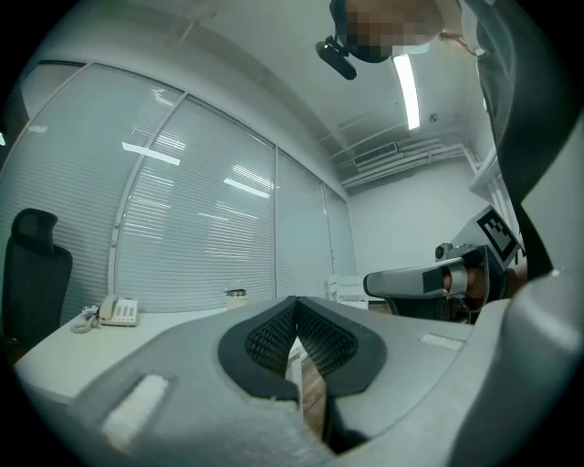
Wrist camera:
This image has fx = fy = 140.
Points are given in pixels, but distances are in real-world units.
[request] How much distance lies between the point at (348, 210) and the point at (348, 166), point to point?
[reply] about 1.12 meters
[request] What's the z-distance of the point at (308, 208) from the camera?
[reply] about 1.82 meters
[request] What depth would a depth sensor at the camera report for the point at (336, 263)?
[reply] about 2.12 meters
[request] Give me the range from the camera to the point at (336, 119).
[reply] about 2.07 meters
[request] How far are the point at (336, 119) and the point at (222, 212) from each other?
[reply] about 2.61 meters
